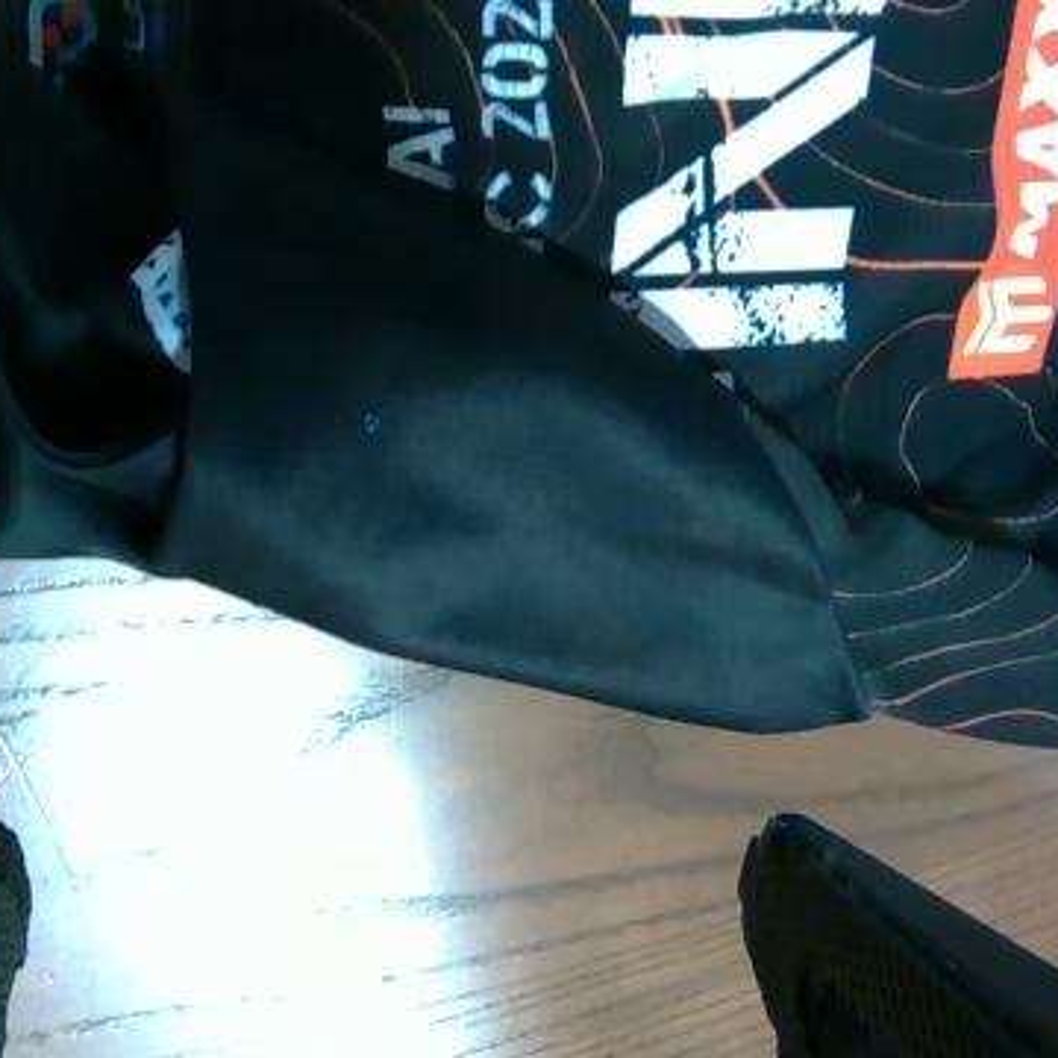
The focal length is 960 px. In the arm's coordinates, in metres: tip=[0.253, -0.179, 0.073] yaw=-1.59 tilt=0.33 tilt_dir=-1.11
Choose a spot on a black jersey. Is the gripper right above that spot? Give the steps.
Black jersey: pixel (739, 324)
Where the gripper would land: (263, 616)
Error right in the picture ≈ 0.094 m
Error up in the picture ≈ 0.045 m
Picture right, in the arm's axes = (cos(yaw), sin(yaw)) = (cos(-1.59), sin(-1.59)) = (-0.019, -1.000)
Picture up, in the arm's axes = (-sin(yaw), cos(yaw)) = (1.000, -0.019)
Move = error right × picture right + error up × picture up = 0.094 × (-0.019, -1.000) + 0.045 × (1.000, -0.019) = (0.043, -0.095) m
Goal = tip + move = (0.253, -0.179) + (0.043, -0.095) = (0.296, -0.274) m
Length of the move = √(0.043² + (-0.095)²) = 0.104 m
Lined up (within 0.02 m)? 0.104 ≥ 0.02, so no
